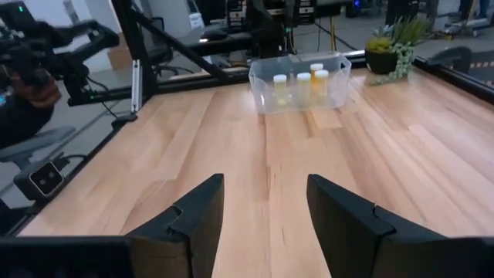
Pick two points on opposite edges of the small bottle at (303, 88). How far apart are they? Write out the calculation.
True size: about 6.6 cm
Edge pixels: (303, 72), (305, 105)
Size in pixels = sqrt((305 - 303)^2 + (105 - 72)^2) = 33 px
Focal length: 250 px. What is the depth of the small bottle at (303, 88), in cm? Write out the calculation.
Depth = focal length * true size / size in pixels = 250 * 6.6 / 33 = 50.0 cm
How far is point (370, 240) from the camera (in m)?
0.062
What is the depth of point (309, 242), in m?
0.260
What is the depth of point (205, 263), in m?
0.075
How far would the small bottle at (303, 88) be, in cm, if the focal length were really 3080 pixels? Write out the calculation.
Depth = focal length * true size / size in pixels = 3080 * 6.6 / 33 = 616.0 cm
